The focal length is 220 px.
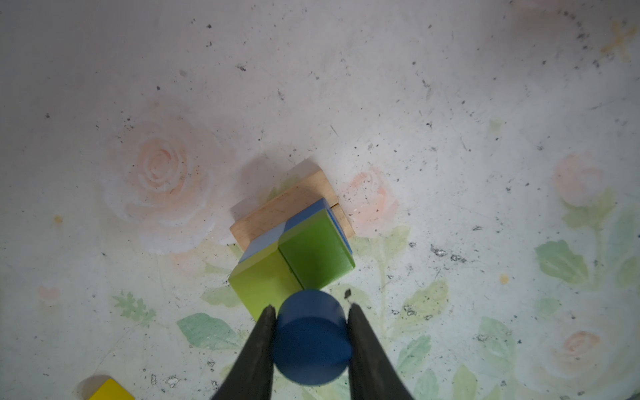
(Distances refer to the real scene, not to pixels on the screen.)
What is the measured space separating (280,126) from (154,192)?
10.3 centimetres

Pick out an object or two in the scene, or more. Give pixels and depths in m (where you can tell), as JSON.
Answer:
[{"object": "blue cylinder", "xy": [310, 342], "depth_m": 0.081}, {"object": "light blue cube", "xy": [263, 238]}]

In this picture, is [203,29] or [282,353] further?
[203,29]

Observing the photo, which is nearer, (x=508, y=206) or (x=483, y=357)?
(x=508, y=206)

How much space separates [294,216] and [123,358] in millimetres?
188

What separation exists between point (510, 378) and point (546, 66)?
239 millimetres

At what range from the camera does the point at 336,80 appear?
15.4cm

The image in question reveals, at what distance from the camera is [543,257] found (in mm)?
179

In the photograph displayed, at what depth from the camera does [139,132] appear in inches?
6.18

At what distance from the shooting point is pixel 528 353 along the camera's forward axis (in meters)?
0.19

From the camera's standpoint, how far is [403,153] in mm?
163

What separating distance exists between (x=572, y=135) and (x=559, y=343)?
165mm

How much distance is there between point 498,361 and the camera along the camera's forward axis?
0.20m

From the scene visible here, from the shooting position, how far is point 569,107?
0.16 m

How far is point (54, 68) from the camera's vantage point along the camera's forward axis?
0.15 metres

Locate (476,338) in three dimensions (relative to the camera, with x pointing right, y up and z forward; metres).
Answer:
(0.140, -0.116, 0.191)

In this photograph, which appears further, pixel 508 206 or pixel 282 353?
pixel 508 206

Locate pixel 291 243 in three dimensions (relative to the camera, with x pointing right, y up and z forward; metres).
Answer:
(-0.010, -0.023, 0.109)
